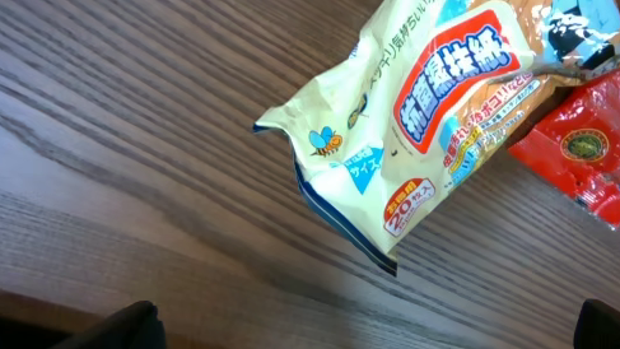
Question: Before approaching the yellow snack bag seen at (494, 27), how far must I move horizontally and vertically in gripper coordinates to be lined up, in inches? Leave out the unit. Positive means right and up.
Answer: [+2.5, +1.9]

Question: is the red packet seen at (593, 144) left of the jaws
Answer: No

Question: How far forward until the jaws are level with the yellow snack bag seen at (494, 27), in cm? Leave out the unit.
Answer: 15.3

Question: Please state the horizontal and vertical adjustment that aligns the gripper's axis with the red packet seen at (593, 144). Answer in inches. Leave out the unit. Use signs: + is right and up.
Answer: [+5.8, -1.1]

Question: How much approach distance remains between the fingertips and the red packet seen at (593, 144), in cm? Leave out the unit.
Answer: 18.0

